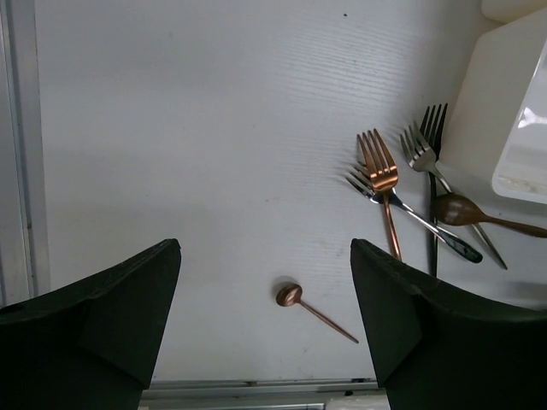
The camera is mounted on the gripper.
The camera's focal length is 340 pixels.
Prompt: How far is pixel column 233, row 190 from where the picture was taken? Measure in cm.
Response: About 31.6 cm from the camera.

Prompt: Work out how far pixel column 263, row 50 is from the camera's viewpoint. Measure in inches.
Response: The camera is 11.3 in from pixel column 263, row 50.

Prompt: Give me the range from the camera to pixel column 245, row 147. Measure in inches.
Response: 12.1 in.

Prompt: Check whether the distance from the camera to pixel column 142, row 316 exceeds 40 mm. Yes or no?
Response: Yes

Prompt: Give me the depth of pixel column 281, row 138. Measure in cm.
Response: Roughly 30.9 cm.

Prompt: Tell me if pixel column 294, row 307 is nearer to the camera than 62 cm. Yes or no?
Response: Yes

